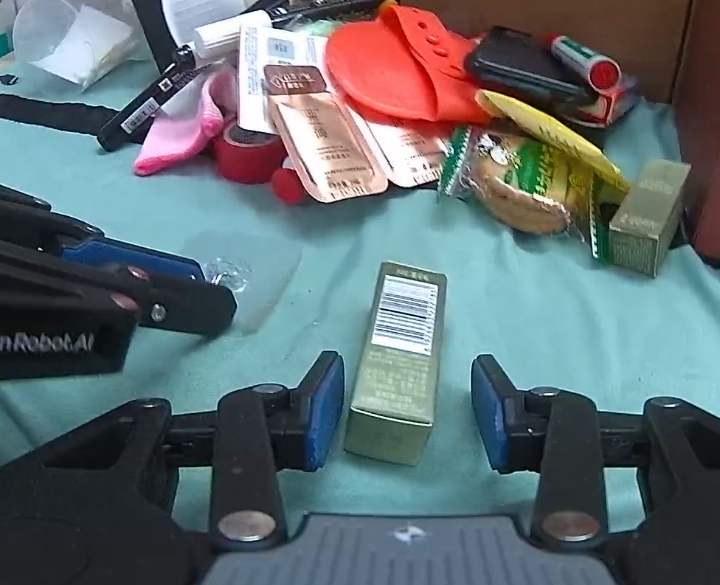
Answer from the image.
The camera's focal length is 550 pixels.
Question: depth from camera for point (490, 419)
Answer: Approximately 109 mm

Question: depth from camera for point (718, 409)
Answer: Approximately 156 mm

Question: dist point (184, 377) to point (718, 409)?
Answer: Approximately 182 mm

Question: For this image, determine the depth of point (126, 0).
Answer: Approximately 351 mm

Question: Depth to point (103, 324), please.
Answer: Approximately 111 mm

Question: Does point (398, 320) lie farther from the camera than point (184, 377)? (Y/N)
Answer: N

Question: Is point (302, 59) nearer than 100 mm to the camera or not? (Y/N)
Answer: N

